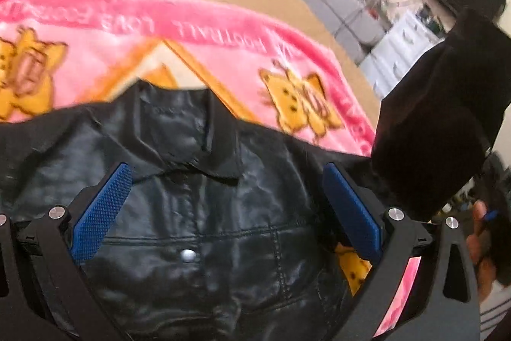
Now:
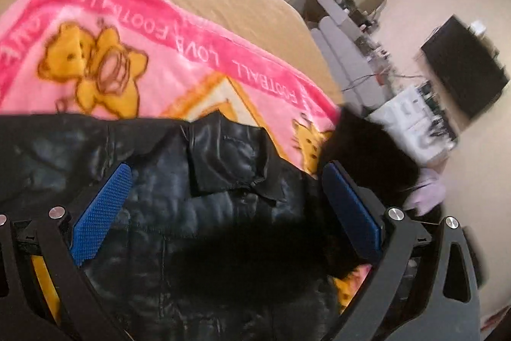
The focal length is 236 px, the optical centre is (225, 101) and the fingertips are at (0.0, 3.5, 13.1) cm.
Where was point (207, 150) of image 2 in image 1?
[122, 132]
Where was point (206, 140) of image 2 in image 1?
[120, 120]
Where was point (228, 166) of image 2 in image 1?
[153, 146]
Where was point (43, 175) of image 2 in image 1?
out of view
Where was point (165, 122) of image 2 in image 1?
[75, 109]
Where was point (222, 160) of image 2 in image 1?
[144, 139]
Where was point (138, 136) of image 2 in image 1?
[39, 132]
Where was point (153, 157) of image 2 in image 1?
[58, 152]
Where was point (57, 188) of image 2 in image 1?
out of view
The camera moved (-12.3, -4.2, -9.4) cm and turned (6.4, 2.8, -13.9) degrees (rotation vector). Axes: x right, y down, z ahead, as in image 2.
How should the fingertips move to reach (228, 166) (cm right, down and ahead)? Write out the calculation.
Match in image 1: (153, 146)
Lens distortion: small
Without the rotation = (153, 146) rotated by (-6.4, -2.8, 13.9) degrees = (126, 154)
Disparity in x = 126 - 228 = -102 px
Pixels from centre = 126 - 225 = -99 px
Depth = (focal length * move right - pixels from centre * move ahead) / disparity = (236 * (-12.3) - (-99) * (-9.4)) / (-102) = (-2902.8 - 930.6) / (-102) = -3833.4 / (-102) = 37.6 cm
Right of the camera ≈ 0.5 cm
Down from the camera ≈ 10.7 cm
From the fingertips = (right, down, depth) - fingertips = (0.5, 10.7, 37.6) - (0.0, 3.5, 13.1) = (0.5, 7.2, 24.5) cm
If I closed now, would that point be between the fingertips? no
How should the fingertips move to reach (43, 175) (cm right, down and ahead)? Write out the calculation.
Match in image 1: out of view, so can't triangulate
Depth by eye ≈ 19.4 cm
Right of the camera ≈ -20.2 cm
Down from the camera ≈ 8.3 cm
From the fingertips = (right, down, depth) - fingertips = (-20.2, 8.3, 19.4) - (0.0, 3.5, 13.1) = (-20.2, 4.8, 6.3) cm
If I closed now, would that point be between the fingertips? no
